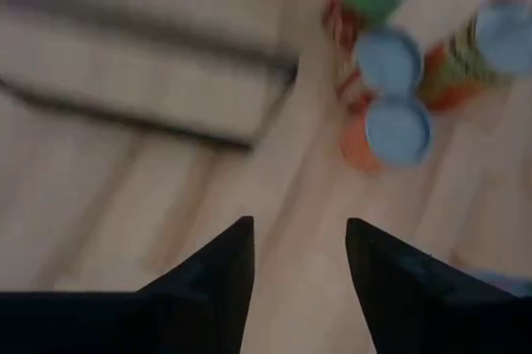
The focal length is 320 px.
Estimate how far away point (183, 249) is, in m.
0.283
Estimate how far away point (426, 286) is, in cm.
6.2
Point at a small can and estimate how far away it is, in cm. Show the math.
Location: (380, 72)
Edge pixels: (337, 82), (420, 52)
Size in the image = √((420 - 337)² + (82 - 52)²) = 88 px
Physical size ≈ 7.8 cm
Depth = focal length × physical size / size in the image = 320 × 7.8 / 88 = 28.4 cm
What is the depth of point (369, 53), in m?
0.279
